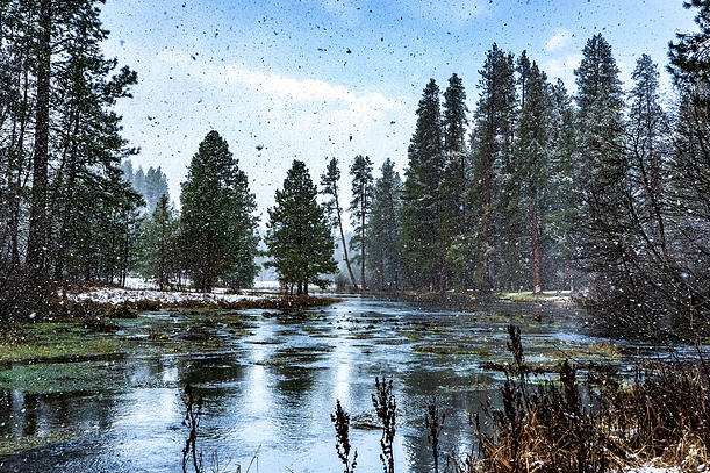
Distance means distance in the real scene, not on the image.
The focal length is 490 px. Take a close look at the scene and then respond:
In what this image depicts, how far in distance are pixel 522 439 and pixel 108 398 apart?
607 centimetres

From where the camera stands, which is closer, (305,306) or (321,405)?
(321,405)

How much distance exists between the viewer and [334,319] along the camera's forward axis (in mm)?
23664

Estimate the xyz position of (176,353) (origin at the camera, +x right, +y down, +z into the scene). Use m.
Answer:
(-4.41, 2.88, 11.78)

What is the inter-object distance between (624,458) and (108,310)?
18.9m

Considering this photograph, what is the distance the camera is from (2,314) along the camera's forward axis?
41.9 ft

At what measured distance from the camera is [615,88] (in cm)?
4328

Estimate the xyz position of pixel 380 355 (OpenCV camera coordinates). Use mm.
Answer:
(620, 3068, 12874)

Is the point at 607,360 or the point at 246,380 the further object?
the point at 607,360

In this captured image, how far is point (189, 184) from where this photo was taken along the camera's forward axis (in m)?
41.2

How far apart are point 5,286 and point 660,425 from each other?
15.1 meters

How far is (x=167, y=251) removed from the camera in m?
43.1

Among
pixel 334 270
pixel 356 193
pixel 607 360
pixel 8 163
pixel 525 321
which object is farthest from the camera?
pixel 356 193

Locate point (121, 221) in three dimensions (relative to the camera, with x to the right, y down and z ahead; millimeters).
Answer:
(-17642, -1124, 35832)

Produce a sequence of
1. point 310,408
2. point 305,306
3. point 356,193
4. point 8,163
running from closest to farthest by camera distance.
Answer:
point 310,408 < point 8,163 < point 305,306 < point 356,193

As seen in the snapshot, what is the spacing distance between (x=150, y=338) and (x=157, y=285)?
99.5 feet

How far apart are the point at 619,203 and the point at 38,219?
17.4m

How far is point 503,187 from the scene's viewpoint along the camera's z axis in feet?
138

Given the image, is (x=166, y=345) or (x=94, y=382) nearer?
(x=94, y=382)

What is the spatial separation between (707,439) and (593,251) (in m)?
13.1

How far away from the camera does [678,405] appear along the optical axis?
17.3 ft

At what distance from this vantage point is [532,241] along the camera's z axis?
1536 inches

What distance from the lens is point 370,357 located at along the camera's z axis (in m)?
12.5
